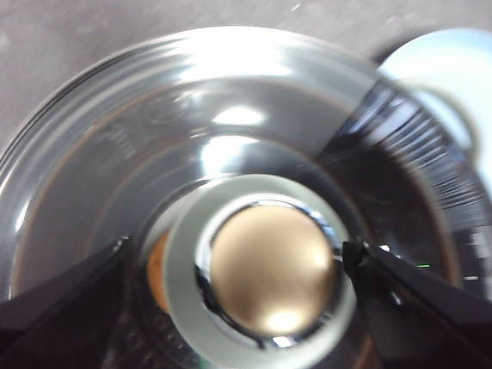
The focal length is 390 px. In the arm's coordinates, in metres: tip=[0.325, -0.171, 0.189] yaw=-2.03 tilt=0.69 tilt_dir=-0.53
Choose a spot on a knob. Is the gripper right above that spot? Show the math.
Knob: at (270, 268)
Spot straight below the gripper: (240, 246)
Offset right in the picture ≈ 0.008 m
Offset up in the picture ≈ -0.009 m
Picture right, in the arm's axes = (cos(yaw), sin(yaw)) = (cos(-2.03), sin(-2.03)) = (-0.443, -0.896)
Picture up, in the arm's axes = (-sin(yaw), cos(yaw)) = (0.896, -0.443)
Move = offset right × picture right + offset up × picture up = 0.008 × (-0.443, -0.896) + (-0.009) × (0.896, -0.443) = (-0.012, -0.003) m
Target = tip + move = (0.325, -0.171) + (-0.012, -0.003) = (0.313, -0.174) m
Distance to move = √((-0.012)² + (-0.003)²) = 0.012 m
Lined up (within 0.02 m)? 0.012 < 0.02, so yes
